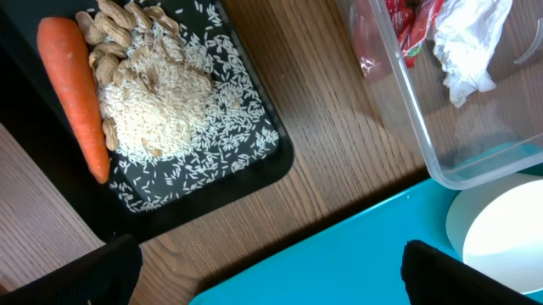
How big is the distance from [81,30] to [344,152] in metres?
0.240

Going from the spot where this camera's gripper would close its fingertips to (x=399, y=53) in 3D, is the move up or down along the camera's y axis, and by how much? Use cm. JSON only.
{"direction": "up", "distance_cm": 8.5}

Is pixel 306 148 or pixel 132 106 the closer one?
pixel 132 106

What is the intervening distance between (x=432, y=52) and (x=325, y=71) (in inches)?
3.68

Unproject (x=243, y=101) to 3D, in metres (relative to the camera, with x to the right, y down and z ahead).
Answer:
(-0.025, -0.045, 0.241)

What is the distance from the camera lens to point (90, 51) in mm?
216

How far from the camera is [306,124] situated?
10.00 inches

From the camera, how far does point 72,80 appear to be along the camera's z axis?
20.7 cm

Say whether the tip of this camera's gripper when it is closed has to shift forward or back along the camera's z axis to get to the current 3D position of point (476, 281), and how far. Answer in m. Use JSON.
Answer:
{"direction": "back", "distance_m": 0.030}

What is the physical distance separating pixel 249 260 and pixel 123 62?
0.745ft

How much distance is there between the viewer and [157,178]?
0.261 m

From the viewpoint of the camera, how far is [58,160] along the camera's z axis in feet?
0.752

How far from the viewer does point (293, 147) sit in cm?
25.8

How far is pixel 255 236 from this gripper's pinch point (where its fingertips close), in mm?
204

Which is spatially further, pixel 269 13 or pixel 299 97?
pixel 299 97

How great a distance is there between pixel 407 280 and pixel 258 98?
0.603 ft

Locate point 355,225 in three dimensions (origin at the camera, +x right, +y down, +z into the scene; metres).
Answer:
(0.086, 0.076, 0.286)

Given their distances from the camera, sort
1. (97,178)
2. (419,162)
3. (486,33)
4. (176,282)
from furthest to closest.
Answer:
(176,282), (419,162), (97,178), (486,33)

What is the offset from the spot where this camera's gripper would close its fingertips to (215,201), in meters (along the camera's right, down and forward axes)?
(-0.052, 0.011, 0.161)

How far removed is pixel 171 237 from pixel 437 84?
0.299 metres

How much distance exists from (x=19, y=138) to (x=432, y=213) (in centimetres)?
37.3

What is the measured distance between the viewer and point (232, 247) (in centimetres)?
29.5

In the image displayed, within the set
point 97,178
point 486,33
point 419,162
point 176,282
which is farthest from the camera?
point 176,282

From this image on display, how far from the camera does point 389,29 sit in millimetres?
139

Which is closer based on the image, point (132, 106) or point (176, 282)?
point (132, 106)

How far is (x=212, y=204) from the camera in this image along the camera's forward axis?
0.838ft

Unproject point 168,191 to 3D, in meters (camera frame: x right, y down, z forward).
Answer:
(-0.101, 0.038, 0.266)
